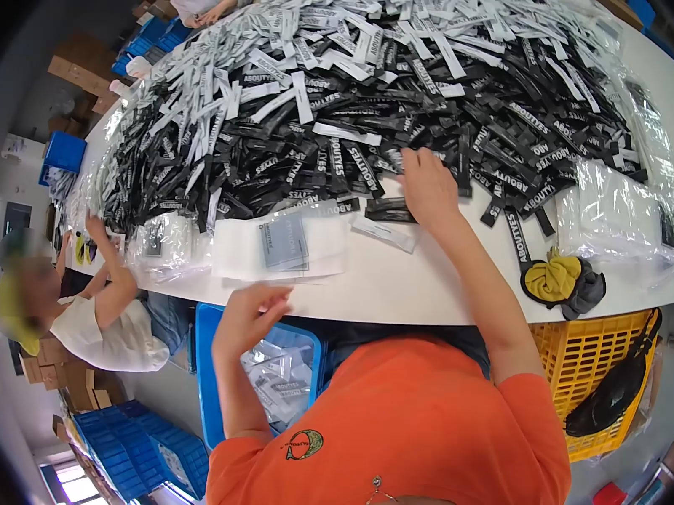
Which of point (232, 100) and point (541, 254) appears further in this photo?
point (232, 100)

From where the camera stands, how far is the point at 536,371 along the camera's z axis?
251 millimetres

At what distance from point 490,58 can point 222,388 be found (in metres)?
0.710

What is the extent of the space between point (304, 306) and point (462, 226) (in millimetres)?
315

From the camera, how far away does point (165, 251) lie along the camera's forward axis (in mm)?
499

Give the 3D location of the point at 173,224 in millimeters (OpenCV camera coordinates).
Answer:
(-374, -63, 503)

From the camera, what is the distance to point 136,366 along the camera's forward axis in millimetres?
660

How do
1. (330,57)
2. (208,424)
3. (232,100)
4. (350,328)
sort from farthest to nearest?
(208,424) → (350,328) → (232,100) → (330,57)

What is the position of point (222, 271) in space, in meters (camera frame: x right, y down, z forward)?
(-0.244, 0.041, 0.513)

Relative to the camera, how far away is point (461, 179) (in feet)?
1.257

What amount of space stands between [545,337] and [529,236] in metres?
0.322

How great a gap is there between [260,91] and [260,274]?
371mm

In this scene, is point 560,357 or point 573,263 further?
point 560,357

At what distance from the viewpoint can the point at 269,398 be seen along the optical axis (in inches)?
28.68

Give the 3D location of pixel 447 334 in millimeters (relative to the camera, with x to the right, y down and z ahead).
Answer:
(231, 174, 493)

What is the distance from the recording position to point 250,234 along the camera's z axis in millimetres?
518

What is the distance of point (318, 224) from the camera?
467mm

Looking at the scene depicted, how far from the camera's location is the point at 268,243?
50.3cm

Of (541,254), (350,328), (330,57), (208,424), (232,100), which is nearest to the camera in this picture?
(541,254)

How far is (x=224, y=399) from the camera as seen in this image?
1.119ft

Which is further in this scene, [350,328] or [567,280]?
[350,328]

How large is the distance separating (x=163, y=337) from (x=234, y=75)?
891 mm

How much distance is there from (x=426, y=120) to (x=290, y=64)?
0.302 m
